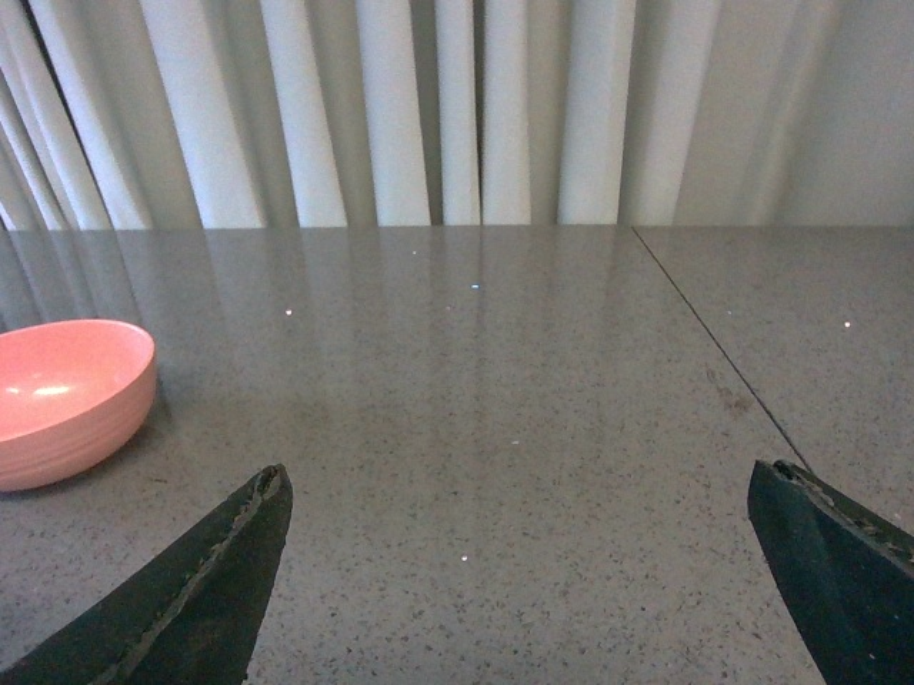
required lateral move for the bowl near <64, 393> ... left
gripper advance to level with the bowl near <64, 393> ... 0.24 meters
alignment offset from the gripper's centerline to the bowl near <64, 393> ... left: 0.27 meters and down: 0.15 meters
